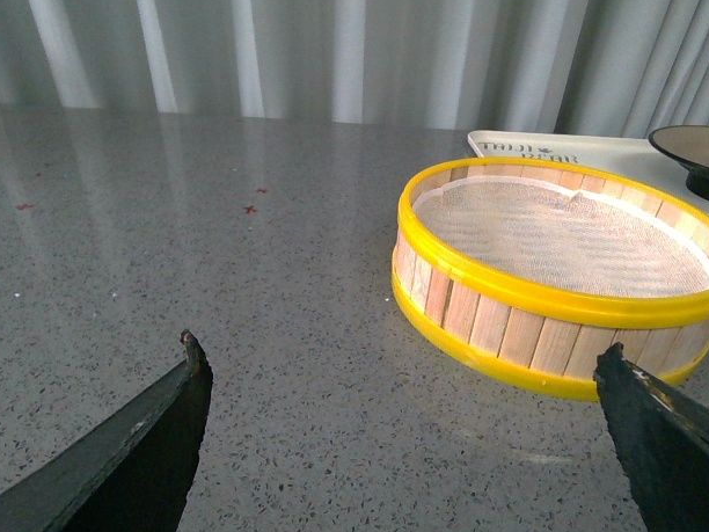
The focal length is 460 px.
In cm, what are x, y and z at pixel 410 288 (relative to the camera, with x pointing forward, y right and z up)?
(30.5, 3.7, -1.4)

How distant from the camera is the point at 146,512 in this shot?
75 mm

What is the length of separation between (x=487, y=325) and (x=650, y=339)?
82mm

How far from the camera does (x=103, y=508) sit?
64mm

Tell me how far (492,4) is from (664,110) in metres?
0.313

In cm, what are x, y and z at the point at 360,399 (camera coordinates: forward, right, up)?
(25.2, 0.3, -7.3)

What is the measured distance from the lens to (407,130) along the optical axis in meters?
0.733

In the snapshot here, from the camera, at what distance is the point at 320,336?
296mm

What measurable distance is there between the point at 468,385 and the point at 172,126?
0.617 metres

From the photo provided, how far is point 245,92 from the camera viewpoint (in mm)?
716

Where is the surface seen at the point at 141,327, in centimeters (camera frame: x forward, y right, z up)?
(29.7, -13.7, -3.9)

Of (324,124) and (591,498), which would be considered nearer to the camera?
(591,498)

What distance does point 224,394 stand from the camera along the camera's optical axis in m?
0.251

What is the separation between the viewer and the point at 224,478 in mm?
208

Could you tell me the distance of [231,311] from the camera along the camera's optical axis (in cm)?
31.6

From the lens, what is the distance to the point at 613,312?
0.227m

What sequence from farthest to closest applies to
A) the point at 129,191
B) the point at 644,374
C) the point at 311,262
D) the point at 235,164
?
the point at 235,164
the point at 129,191
the point at 311,262
the point at 644,374

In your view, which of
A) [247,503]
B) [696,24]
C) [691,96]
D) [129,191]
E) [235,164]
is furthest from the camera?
[691,96]

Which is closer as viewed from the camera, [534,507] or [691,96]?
[534,507]

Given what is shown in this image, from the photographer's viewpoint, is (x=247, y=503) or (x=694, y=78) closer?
(x=247, y=503)

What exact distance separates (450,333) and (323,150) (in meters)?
0.415

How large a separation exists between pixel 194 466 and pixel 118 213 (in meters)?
0.405

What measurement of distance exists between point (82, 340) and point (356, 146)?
45.7 centimetres
